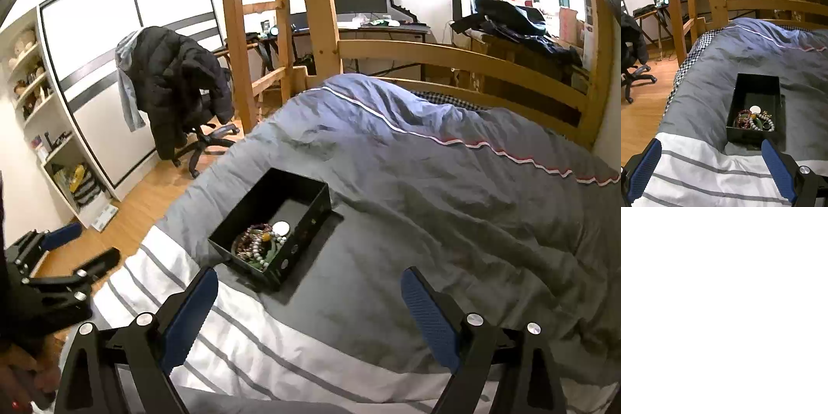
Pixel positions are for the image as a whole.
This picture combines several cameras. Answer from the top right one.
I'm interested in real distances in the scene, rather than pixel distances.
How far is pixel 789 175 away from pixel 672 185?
225 millimetres

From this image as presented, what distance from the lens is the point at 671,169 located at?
0.791 ft

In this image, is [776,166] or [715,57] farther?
[715,57]

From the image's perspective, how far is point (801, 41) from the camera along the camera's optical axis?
1.956 ft

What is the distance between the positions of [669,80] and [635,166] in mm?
1520

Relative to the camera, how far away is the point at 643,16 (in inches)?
52.12

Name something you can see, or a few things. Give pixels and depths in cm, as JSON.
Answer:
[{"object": "rectangular black tray", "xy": [755, 135], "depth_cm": 30.1}]

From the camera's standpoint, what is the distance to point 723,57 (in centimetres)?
47.0

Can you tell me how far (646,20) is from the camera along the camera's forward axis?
1.78 metres

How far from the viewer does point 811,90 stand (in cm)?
39.4

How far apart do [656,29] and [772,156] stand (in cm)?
244.9

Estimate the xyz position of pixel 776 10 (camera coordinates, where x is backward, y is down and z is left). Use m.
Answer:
(-1.463, -1.132, -0.663)

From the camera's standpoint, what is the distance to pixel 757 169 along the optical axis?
28.7 cm

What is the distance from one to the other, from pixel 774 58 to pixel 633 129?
1182 mm

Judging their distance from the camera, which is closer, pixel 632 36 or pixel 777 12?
pixel 632 36

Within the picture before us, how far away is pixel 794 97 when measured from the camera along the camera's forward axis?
405 millimetres

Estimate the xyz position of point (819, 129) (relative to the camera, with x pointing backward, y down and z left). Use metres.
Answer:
(-0.326, 0.069, -0.255)

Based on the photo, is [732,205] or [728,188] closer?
[732,205]
